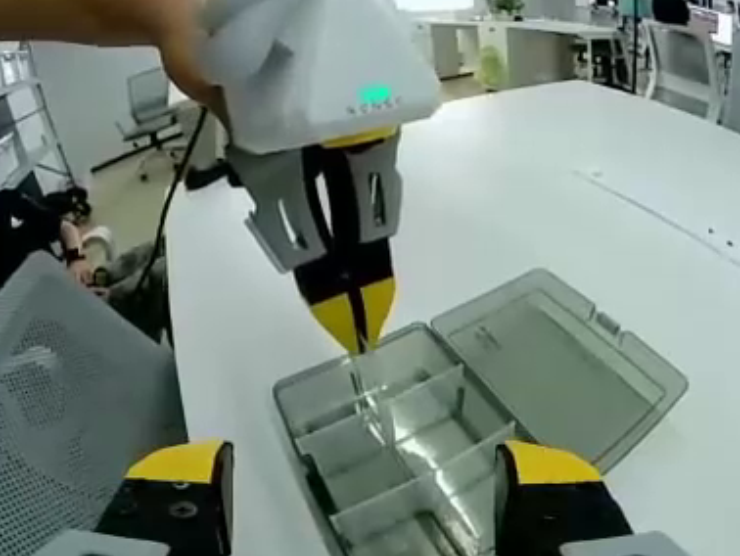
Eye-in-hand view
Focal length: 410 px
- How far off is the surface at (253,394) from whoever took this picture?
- 31.7 cm
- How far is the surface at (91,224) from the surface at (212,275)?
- 304.6 cm
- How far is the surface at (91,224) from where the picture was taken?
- 271.6 cm
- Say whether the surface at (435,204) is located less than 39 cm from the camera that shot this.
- no
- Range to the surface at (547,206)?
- 48.8 cm
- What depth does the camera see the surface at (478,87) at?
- 399.5 cm
